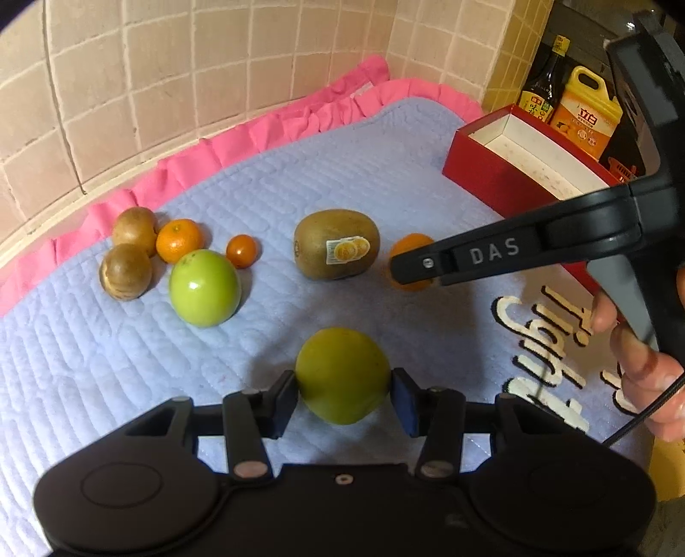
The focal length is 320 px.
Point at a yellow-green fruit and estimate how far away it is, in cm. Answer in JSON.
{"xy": [342, 374], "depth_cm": 13.3}
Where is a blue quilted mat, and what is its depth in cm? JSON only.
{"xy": [299, 170], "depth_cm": 32.4}
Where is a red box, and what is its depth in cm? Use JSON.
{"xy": [513, 170], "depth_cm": 29.3}
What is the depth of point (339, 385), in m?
0.132
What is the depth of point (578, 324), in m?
0.257
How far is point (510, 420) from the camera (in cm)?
7.6
